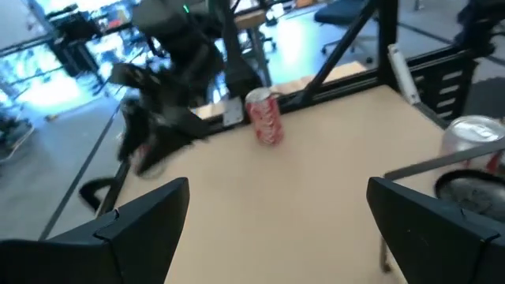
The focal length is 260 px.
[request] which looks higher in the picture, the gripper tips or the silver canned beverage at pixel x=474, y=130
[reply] The silver canned beverage at pixel x=474, y=130.
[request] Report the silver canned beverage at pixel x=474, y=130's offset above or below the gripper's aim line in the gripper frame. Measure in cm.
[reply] Down: 3.8 cm.
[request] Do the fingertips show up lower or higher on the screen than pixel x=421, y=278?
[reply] Higher.
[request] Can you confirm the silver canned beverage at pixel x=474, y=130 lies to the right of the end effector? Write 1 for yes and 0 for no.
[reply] 1
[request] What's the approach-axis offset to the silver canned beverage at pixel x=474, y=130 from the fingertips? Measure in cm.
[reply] About 21.5 cm.
